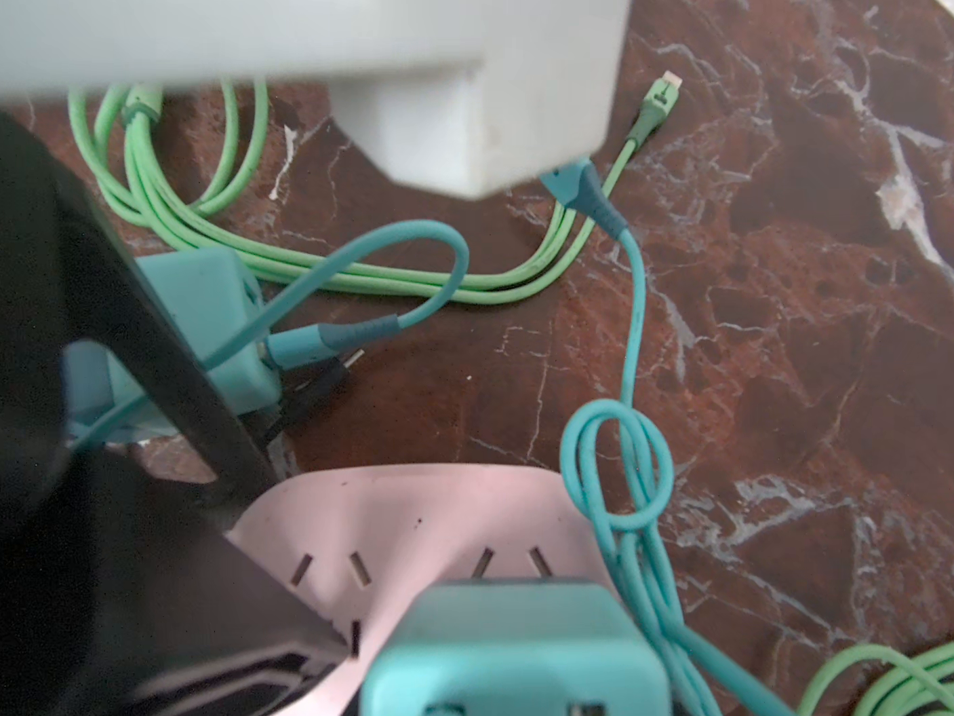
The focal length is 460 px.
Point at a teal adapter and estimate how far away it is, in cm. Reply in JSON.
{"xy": [518, 704], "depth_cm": 5.7}
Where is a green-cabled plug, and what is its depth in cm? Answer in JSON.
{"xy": [662, 96], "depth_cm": 17.7}
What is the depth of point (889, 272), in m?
0.186
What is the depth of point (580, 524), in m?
0.107
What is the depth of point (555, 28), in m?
0.045
